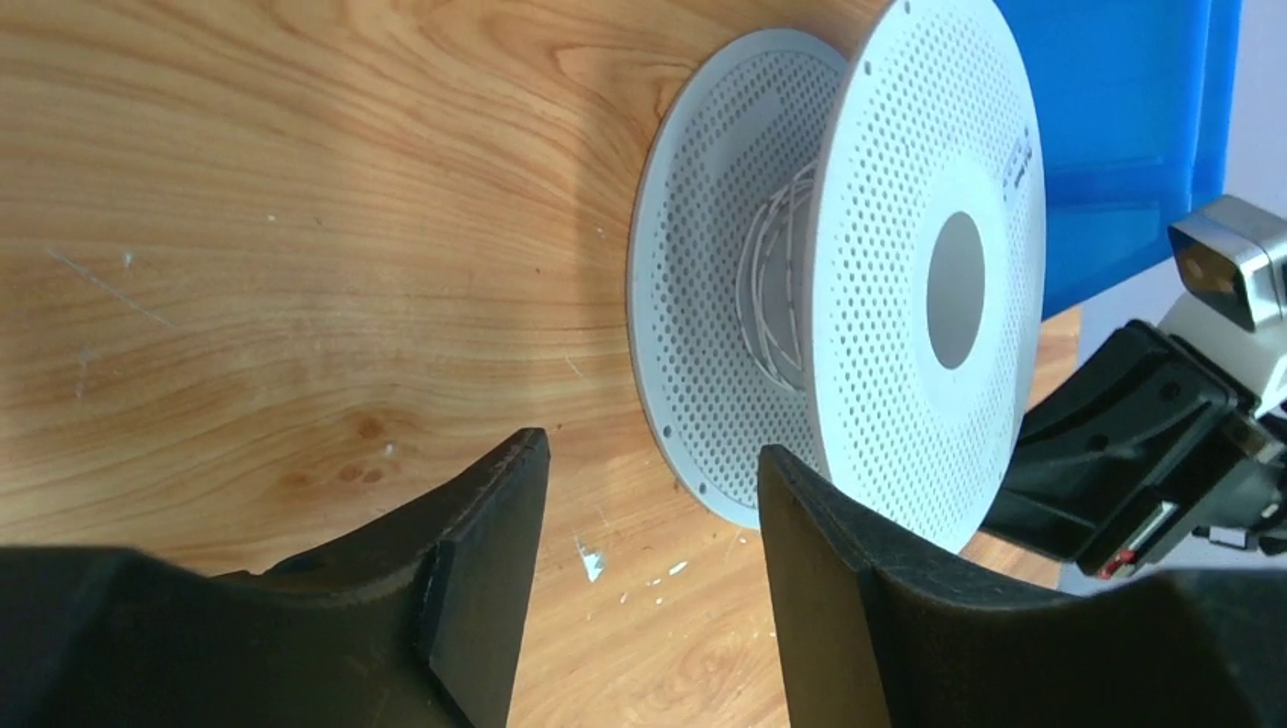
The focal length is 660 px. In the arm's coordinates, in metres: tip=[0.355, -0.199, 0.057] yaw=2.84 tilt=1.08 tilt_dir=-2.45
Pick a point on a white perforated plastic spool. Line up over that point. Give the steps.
White perforated plastic spool: at (739, 137)
Going straight down, the gripper lands at: (529, 429)
Offset right in the image ≈ 0.085 m
Offset up in the image ≈ 0.099 m
Image right, in the arm's axes = (cos(yaw), sin(yaw)) = (cos(2.84), sin(2.84)) = (-0.955, 0.297)
Image up, in the arm's axes = (-sin(yaw), cos(yaw)) = (-0.297, -0.955)
Move = offset right · image right + offset up · image up = 0.085 · (-0.955, 0.297) + 0.099 · (-0.297, -0.955) = (-0.111, -0.069) m
Goal = tip + move = (0.355, -0.199) + (-0.111, -0.069) = (0.244, -0.268) m
Distance to move = √((-0.111)² + (-0.069)²) = 0.131 m
Lined up already (within 0.02 m)? 0.131 ≥ 0.02, so no
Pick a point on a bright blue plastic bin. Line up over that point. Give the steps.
Bright blue plastic bin: at (1128, 59)
Going straight down, the gripper lands at: (529, 429)
Offset right in the image ≈ 0.255 m
Offset up in the image ≈ 0.157 m
Image right, in the arm's axes = (cos(yaw), sin(yaw)) = (cos(2.84), sin(2.84)) = (-0.955, 0.297)
Image up, in the arm's axes = (-sin(yaw), cos(yaw)) = (-0.297, -0.955)
Move = offset right · image right + offset up · image up = 0.255 · (-0.955, 0.297) + 0.157 · (-0.297, -0.955) = (-0.290, -0.074) m
Goal = tip + move = (0.355, -0.199) + (-0.290, -0.074) = (0.065, -0.273) m
Distance to move = √((-0.290)² + (-0.074)²) = 0.299 m
Lined up already (within 0.02 m)? 0.299 ≥ 0.02, so no
